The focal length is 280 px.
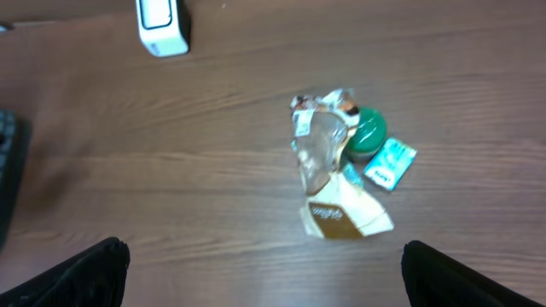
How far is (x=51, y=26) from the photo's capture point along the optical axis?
2.424ft

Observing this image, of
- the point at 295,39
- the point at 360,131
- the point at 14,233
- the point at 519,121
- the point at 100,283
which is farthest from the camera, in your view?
the point at 14,233

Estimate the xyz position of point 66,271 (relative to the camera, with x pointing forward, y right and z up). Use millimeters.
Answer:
(69, -51, -30)

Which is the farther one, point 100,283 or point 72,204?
point 72,204

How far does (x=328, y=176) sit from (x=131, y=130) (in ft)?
1.435

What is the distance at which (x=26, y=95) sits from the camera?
69.8 cm

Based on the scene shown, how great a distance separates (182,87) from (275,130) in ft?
0.760

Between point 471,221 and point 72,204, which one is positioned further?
point 72,204

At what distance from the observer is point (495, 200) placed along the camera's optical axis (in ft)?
1.330

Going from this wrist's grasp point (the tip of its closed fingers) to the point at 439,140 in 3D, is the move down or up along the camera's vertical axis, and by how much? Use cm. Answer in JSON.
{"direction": "up", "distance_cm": 5.4}

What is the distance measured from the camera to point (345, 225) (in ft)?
1.207

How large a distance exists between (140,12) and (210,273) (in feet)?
1.746

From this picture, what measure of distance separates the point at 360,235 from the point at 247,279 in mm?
211

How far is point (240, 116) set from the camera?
0.539 meters

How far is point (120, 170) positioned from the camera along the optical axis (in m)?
0.576

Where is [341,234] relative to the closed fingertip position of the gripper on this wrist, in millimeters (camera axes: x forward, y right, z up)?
(291, 99, -79)

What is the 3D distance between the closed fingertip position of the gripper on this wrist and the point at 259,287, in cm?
40.8

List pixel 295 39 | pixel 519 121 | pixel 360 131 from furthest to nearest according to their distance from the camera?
pixel 295 39 → pixel 519 121 → pixel 360 131

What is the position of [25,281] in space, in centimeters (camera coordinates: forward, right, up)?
(56.9, -50.8, -26.8)

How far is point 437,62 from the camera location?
47.4 centimetres

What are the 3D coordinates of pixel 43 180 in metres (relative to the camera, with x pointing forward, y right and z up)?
(0.619, -0.512, -0.063)

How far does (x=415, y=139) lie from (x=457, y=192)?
0.101 metres

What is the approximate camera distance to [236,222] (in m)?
0.491

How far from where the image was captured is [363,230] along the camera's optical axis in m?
0.360

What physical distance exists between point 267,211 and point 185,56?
38.1cm

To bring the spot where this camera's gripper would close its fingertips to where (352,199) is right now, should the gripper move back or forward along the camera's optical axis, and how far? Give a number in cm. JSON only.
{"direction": "forward", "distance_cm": 25.5}

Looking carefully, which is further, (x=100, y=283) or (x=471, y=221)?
(x=471, y=221)
